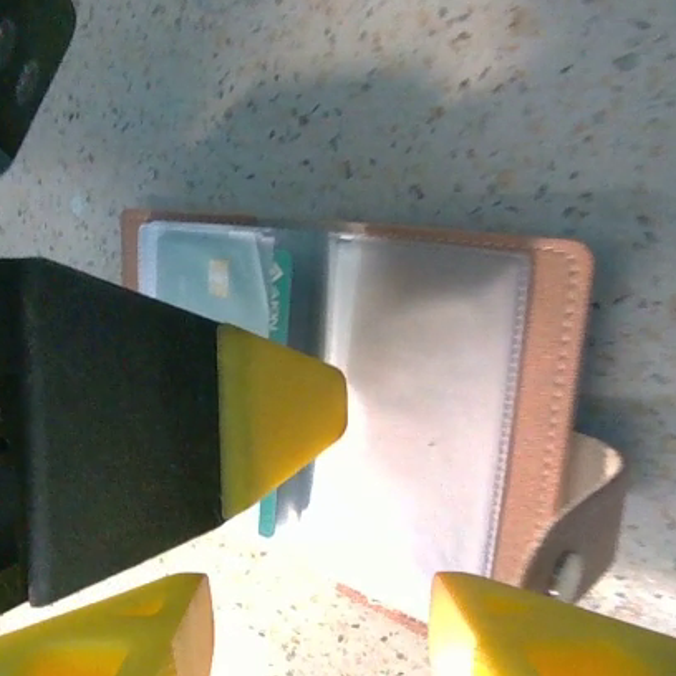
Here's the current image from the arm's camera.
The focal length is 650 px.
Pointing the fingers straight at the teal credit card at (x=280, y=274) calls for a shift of 1.0 centimeters to the left and 1.6 centimeters up.
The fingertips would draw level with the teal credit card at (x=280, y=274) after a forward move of 10.1 centimeters.
